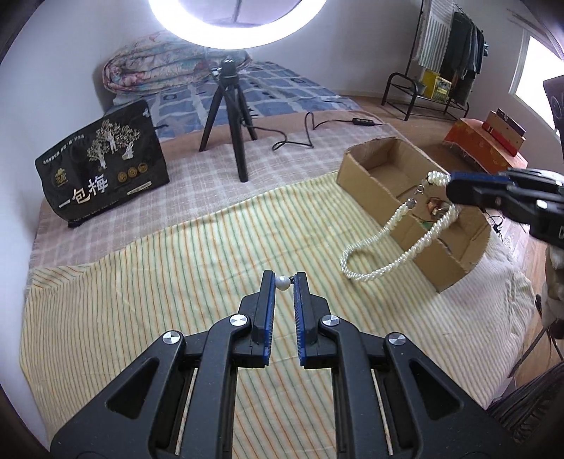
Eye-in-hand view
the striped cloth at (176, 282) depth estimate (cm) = 23
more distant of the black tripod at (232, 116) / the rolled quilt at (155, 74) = rolled quilt
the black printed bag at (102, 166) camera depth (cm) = 25
